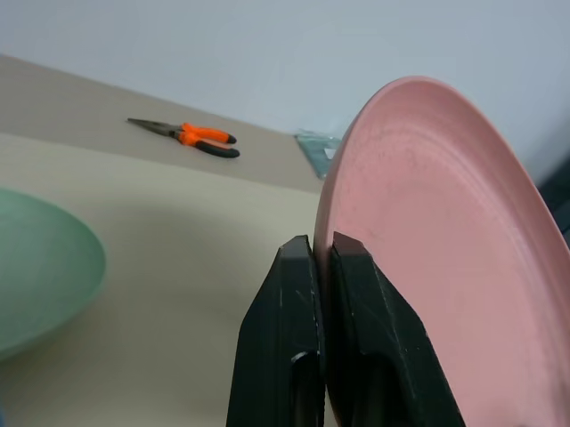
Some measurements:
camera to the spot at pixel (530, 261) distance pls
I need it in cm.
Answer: 21.2 centimetres.
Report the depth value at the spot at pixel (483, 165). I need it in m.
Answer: 0.204 metres.
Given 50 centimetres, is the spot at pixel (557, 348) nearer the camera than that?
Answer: Yes.
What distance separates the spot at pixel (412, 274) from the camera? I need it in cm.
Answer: 14.5 centimetres.
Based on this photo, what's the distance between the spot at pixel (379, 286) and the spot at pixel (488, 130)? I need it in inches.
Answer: 6.6 inches.
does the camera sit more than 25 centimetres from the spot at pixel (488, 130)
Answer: No.
